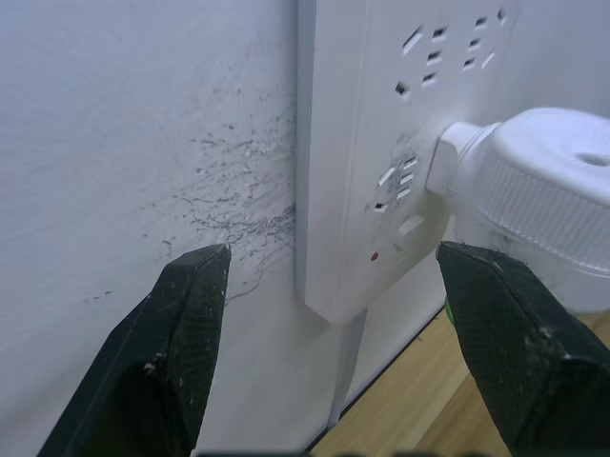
Tell me which of the point at (33, 128) and the point at (358, 116) is more distant from the lens.
Answer:
the point at (358, 116)
Tell me which of the point at (478, 382) and the point at (134, 208) is more distant from the lens.
Answer:
the point at (134, 208)
Judge whether the point at (44, 301) lies more than 59 millimetres away from the camera.
Answer:
yes
